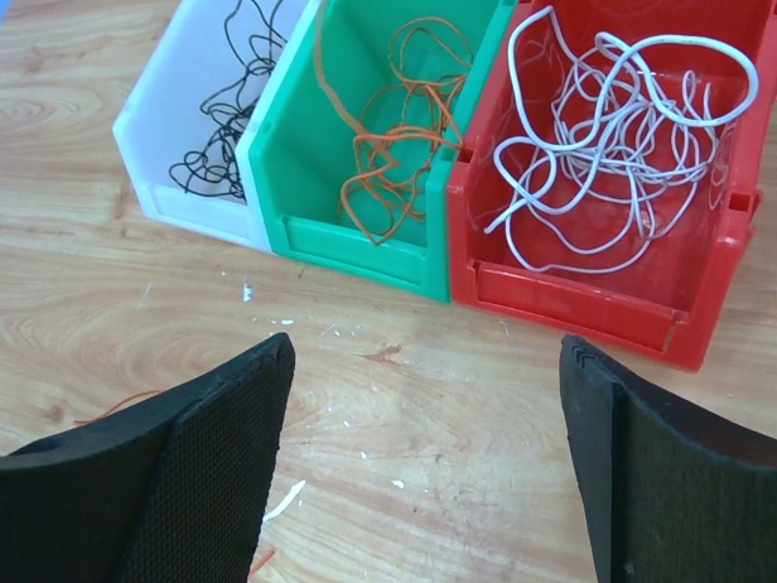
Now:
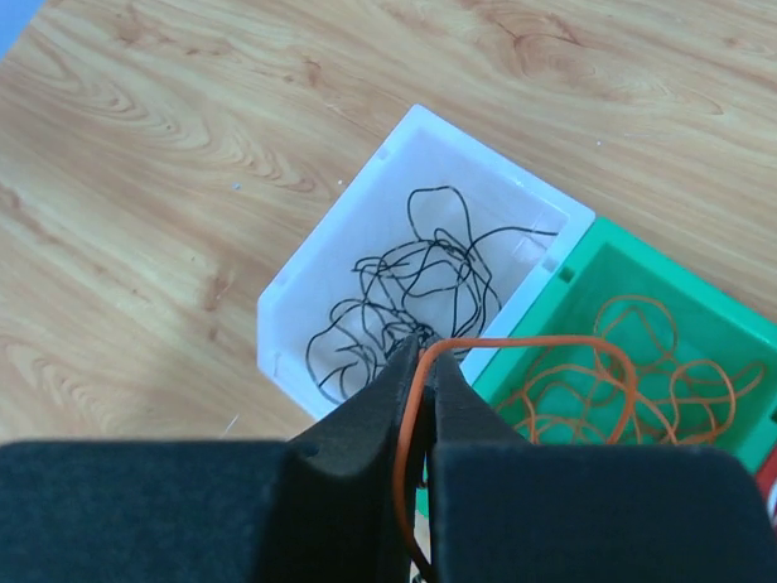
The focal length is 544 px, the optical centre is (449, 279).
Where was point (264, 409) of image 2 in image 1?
[170, 267]
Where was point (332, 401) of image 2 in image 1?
[200, 195]
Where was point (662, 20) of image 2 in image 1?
out of view
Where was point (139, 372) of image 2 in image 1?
[70, 288]
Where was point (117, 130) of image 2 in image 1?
[34, 130]
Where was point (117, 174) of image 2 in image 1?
[38, 159]
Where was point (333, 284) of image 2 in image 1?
[187, 122]
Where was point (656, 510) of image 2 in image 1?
on the gripper
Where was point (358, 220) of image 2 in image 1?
[186, 54]
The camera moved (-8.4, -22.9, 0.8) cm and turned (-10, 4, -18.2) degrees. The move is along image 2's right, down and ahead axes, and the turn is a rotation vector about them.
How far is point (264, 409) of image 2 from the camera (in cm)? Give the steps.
In image 1: (170, 267)
Lens distortion: small
With the camera's turn undone = (170, 267) rotated by (10, -4, 18.2) degrees = (145, 69)
Parallax in y = 69 − 409 = -340 px
Pixels from centre = 69 − 279 = -210 px
Depth = (focal length × move down − pixels from centre × move ahead) / parallax = (544 × (-22.9) − (-210) × 0.8) / (-340) = (-12457.6 − (-168)) / (-340) = -12289.6 / (-340) = 36.1 cm
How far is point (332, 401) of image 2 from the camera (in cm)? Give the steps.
In image 1: (200, 195)
Lens distortion: small
With the camera's turn undone = (200, 195) rotated by (10, -4, 18.2) degrees = (196, 2)
Parallax in y = 2 − 401 = -399 px
Pixels from centre = 2 − 279 = -277 px
Depth = (focal length × move down − pixels from centre × move ahead) / parallax = (544 × (-22.9) − (-277) × 0.8) / (-399) = (-12457.6 − (-221.6)) / (-399) = -12236 / (-399) = 30.7 cm
